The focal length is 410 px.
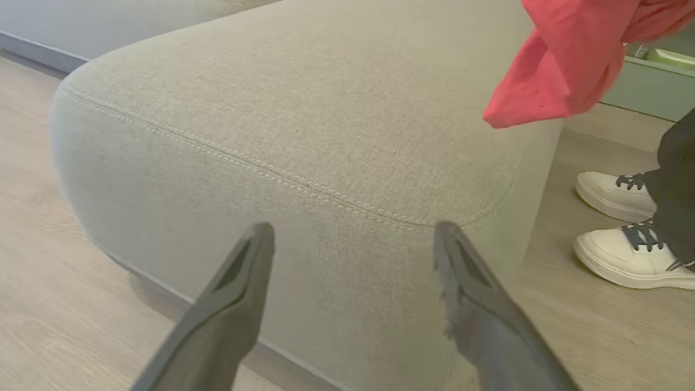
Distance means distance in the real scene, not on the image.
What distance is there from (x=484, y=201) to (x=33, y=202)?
0.866m

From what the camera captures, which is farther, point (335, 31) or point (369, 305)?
point (335, 31)

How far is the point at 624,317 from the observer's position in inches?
26.41

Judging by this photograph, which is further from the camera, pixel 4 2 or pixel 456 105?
pixel 4 2

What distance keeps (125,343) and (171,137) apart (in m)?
0.361

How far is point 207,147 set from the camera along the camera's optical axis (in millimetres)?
382

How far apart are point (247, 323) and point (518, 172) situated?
13.98 inches

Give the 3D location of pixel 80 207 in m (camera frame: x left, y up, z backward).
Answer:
(0.342, -0.015, -0.528)

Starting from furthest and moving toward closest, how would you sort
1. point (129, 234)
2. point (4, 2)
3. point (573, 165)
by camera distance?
point (4, 2) → point (573, 165) → point (129, 234)

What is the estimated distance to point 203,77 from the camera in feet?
1.444

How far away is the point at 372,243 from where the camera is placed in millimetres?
329

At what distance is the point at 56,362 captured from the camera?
0.563 meters

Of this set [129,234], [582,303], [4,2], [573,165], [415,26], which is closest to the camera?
[129,234]

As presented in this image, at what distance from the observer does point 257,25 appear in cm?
56.0

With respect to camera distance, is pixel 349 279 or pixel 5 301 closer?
pixel 349 279

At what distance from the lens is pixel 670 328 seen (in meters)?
0.655

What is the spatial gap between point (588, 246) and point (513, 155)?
1.528 feet

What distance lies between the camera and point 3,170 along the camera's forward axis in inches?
34.58

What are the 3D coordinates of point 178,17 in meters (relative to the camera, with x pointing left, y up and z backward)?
(0.376, 0.394, -0.901)

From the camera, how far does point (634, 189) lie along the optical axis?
2.739ft

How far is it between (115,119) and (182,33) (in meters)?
0.184

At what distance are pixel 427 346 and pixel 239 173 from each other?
0.228m

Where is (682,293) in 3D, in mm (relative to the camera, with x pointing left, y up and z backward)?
(-620, -183, -715)
